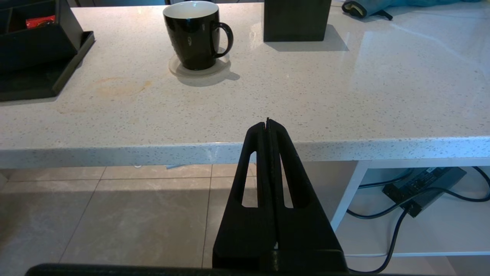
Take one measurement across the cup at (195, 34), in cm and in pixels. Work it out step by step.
Actual size ~ 9.2 cm
Opposite edges: (171, 42), (226, 24)
Size in the image = sqrt((226 - 171)**2 + (42 - 24)**2) = 58 px
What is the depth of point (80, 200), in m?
1.210
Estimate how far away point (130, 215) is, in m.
1.148
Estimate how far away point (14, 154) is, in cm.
30.7
